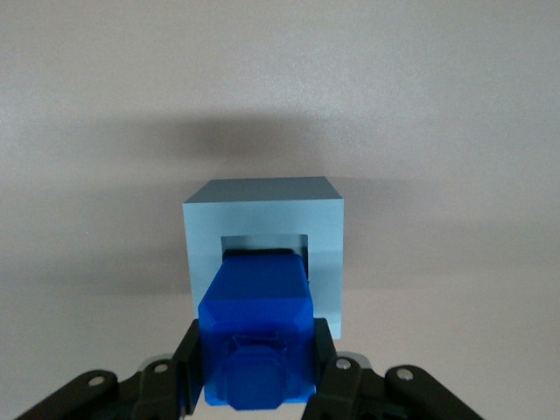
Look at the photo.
### Where in the image do you see the small bright-blue plastic block, and how far from the camera (in mm)?
257,337, 132 mm

### How far does the camera sit from point 472,147?
around 259 mm

### Guess how far point 373,143 is from the lens.
around 258 mm

